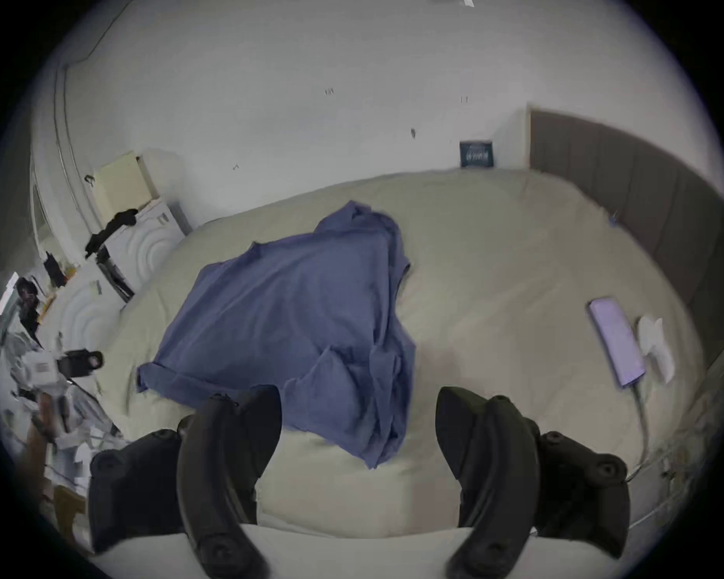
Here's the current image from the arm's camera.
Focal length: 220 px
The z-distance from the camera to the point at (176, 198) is 112.3 cm.
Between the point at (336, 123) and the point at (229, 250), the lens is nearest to the point at (229, 250).
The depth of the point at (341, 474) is 19.1 cm.
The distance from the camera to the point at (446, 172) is 85.7 cm.
